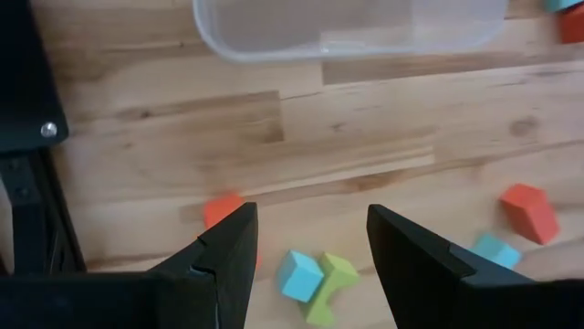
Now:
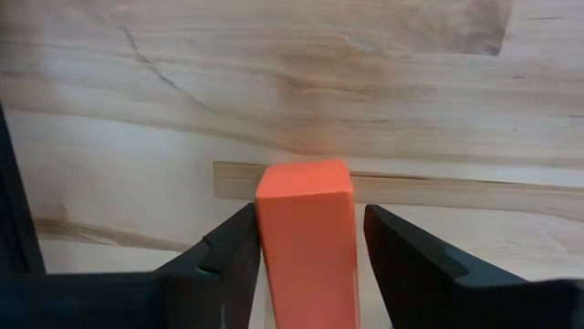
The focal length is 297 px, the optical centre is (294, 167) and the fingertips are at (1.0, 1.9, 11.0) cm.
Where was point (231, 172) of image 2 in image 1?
[187, 210]
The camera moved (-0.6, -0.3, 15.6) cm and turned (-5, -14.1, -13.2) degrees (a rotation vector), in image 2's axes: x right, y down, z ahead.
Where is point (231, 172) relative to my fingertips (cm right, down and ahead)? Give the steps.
Match in image 1: (187, 210)
Lens distortion: small
Corrected for the turn = (187, 210) rotated by (5, 14.1, 13.2) degrees = (261, 166)
Shift in x = 261 − 231 = 30 px
Pixels from centre = 261 − 294 = -33 px
Depth = (focal length × move right − pixels from centre × move ahead) / shift = (297 × (-0.6) − (-33) × 15.6) / 30 = (-178.2 − (-514.8)) / 30 = 336.6 / 30 = 11.2 cm
Right of the camera = (x − centre x) × depth / focal length = (231 − 294) × 11.2 / 297 = -2.4 cm
Down from the camera = (y − centre y) × depth / focal length = (172 − 167) × 11.2 / 297 = 0.2 cm
Offset = (right, down, depth) − fingertips = (-2.4, 0.2, 11.2) − (1.0, 1.9, 11.0) = (-3.4, -1.7, 0.2) cm
Would closing now pinch that exact spot? maybe
